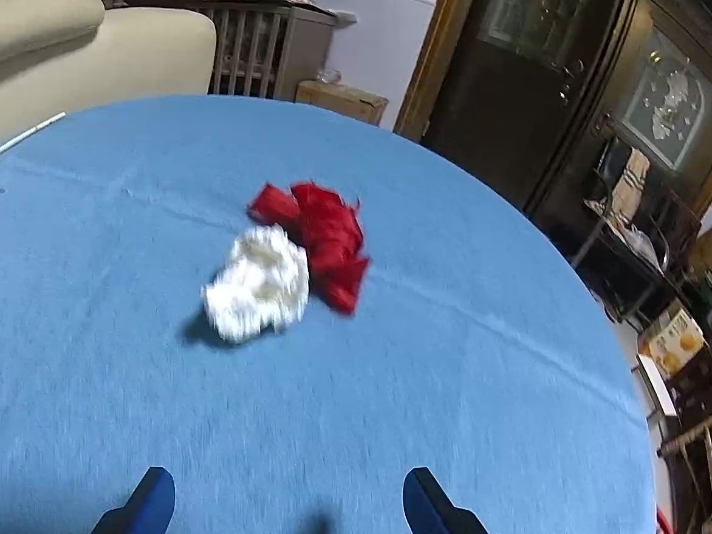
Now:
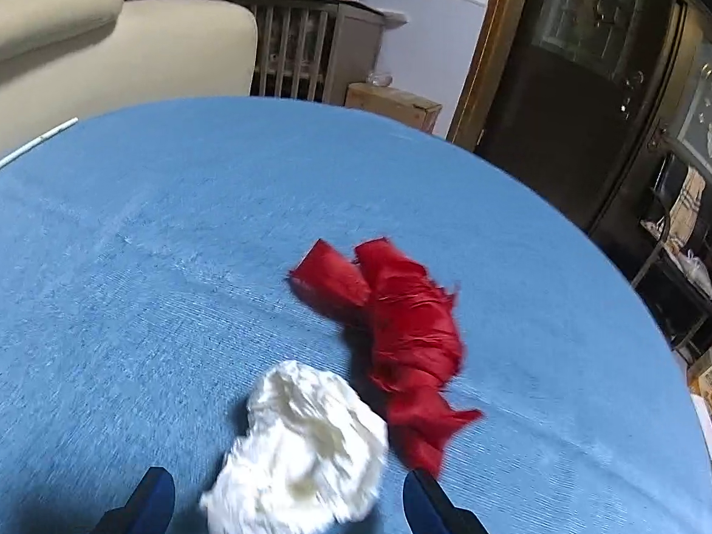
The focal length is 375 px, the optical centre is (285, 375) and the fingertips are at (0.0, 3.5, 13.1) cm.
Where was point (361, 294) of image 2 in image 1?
[294, 211]
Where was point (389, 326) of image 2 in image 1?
[312, 225]
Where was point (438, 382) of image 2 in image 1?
[346, 251]
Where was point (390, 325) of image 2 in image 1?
[312, 224]
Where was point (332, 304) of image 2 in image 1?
[276, 222]
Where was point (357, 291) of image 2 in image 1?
[292, 210]
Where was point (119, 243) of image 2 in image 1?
[124, 194]
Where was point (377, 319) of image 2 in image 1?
[304, 222]
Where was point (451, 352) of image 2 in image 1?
[354, 234]
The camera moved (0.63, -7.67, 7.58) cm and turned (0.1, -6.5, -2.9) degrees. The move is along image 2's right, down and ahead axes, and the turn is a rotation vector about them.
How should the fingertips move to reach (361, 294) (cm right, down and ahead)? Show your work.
Same point in image 1: (294, 211)
Lens distortion: too large to triangulate
Estimated depth ≈ 16.3 cm
Right of the camera = (x − centre x) × depth ÷ focal length = (361 − 285) × 16.3 ÷ 375 = 3.3 cm
Down from the camera = (y − centre y) × depth ÷ focal length = (294 − 375) × 16.3 ÷ 375 = -3.5 cm
From the fingertips = (right, down, depth) − fingertips = (3.3, -3.5, 16.3) − (0.0, 3.5, 13.1) = (3.3, -7.0, 3.2) cm
Is that point where the fingertips would close? no
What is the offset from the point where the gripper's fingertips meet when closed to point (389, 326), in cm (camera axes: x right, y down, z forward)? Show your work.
Same point in image 1: (312, 225)
Lens distortion: too large to triangulate
Estimated depth ≈ 14.8 cm
Right of the camera = (x − centre x) × depth ÷ focal length = (389 − 285) × 14.8 ÷ 375 = 4.1 cm
Down from the camera = (y − centre y) × depth ÷ focal length = (326 − 375) × 14.8 ÷ 375 = -1.9 cm
From the fingertips = (right, down, depth) − fingertips = (4.1, -1.9, 14.8) − (0.0, 3.5, 13.1) = (4.1, -5.4, 1.7) cm
Is that point where the fingertips would close? no
